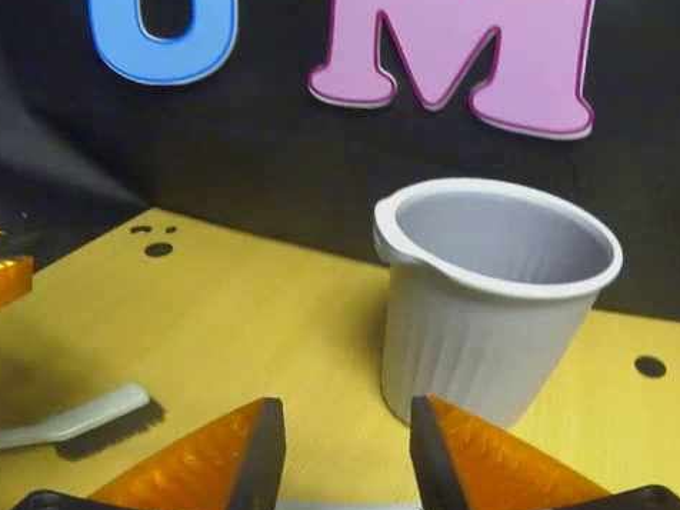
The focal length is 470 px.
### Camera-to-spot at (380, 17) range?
About 45.6 cm.

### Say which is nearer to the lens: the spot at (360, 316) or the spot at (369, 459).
It looks like the spot at (369, 459) is nearer.

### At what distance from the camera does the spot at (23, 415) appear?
41.2 cm.

